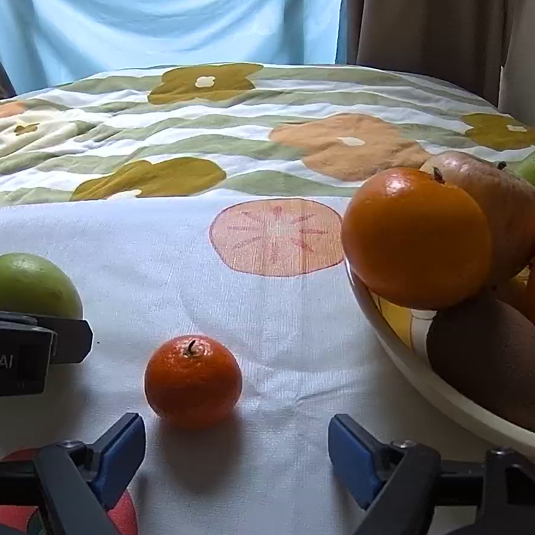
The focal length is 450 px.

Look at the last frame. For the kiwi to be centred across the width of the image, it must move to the left.
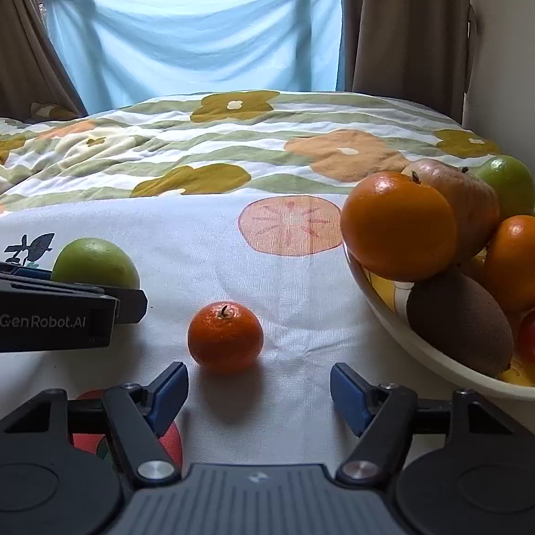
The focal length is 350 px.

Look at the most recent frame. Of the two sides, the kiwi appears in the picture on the right.
